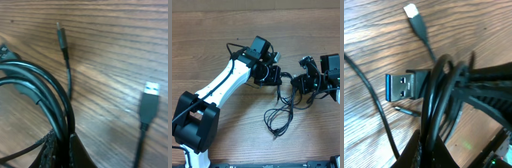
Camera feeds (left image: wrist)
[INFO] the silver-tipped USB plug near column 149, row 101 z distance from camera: 15.9 cm.
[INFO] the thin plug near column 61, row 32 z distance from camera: 18.5 cm.
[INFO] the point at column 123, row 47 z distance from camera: 17.8 cm.
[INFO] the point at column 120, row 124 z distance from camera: 16.7 cm.
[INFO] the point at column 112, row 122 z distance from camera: 16.9 cm.
